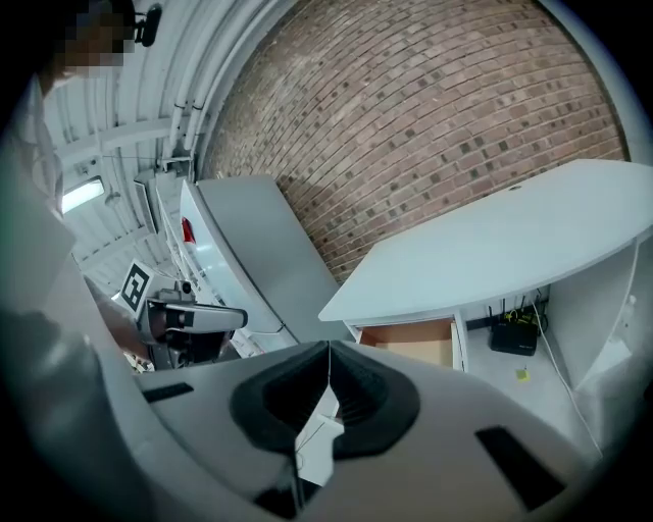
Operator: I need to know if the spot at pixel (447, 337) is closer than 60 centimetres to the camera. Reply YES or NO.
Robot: YES.
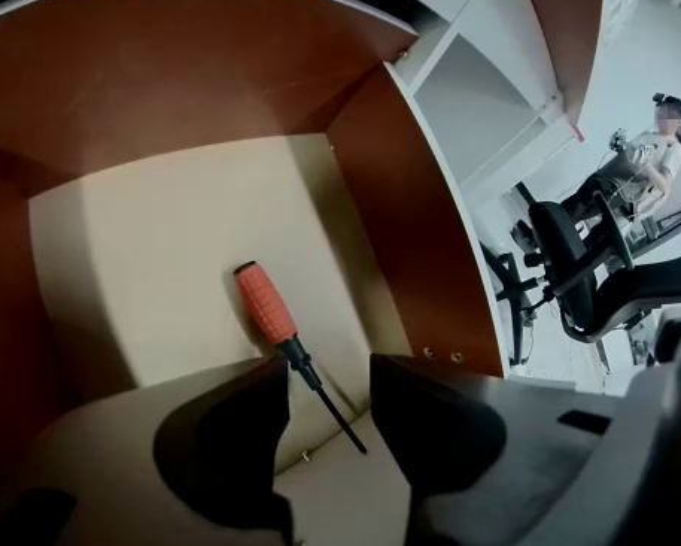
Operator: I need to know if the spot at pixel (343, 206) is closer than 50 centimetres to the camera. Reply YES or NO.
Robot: YES.
